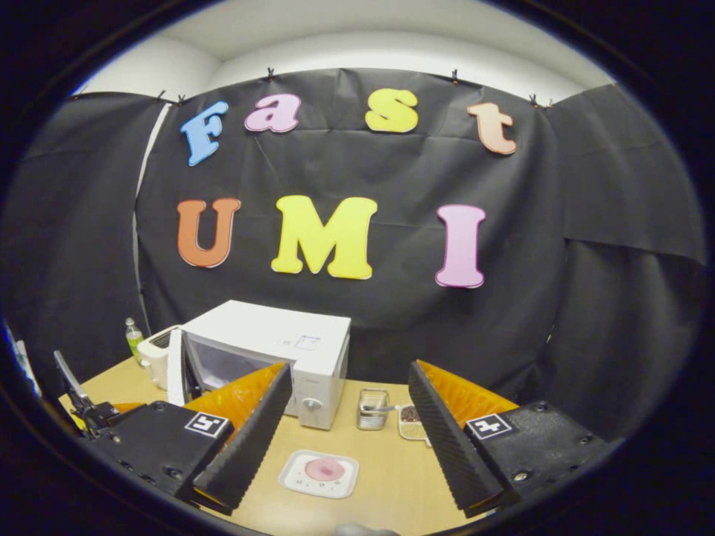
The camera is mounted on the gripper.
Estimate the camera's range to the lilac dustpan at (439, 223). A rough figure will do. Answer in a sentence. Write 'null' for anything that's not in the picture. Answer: null
